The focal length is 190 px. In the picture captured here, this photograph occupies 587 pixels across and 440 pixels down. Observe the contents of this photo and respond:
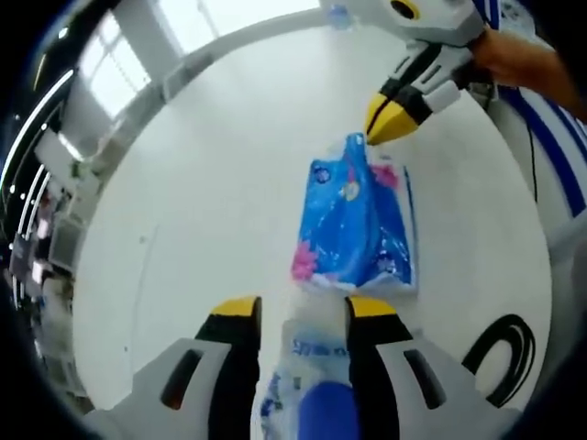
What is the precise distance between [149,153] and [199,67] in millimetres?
1878

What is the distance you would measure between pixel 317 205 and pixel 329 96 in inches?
9.15

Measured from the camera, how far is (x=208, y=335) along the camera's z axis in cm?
6.8

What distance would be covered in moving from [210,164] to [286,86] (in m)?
0.242

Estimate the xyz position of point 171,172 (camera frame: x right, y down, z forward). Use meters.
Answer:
(-0.253, -0.083, 0.309)

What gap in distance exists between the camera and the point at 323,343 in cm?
11.6

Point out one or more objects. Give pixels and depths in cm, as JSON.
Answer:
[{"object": "pouch", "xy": [307, 366], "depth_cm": 11.6}, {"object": "white table", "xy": [202, 212], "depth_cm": 23.2}, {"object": "blue pack", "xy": [353, 229], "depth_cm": 13.9}]

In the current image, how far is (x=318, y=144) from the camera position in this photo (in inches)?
9.31

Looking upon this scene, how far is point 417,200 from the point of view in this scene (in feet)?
0.554

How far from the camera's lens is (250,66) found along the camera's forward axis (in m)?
0.556

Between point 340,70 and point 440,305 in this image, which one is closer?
point 440,305

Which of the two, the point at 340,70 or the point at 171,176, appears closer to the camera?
the point at 171,176

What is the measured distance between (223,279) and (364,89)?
1.203 feet

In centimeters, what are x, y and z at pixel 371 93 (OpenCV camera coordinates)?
(12.2, -21.0, 27.3)

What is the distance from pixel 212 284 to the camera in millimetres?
179

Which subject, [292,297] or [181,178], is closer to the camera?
[292,297]

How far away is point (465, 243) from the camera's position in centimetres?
13.4

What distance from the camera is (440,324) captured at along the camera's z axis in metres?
0.111
